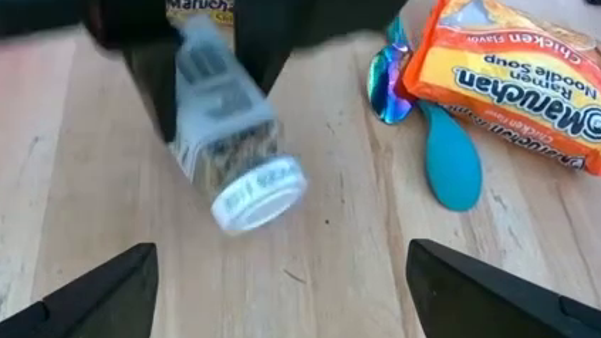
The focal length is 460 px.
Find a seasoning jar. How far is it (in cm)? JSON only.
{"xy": [250, 178], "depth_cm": 19.1}
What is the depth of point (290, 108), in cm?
29.3
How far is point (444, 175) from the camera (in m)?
0.27
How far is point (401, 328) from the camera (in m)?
0.24
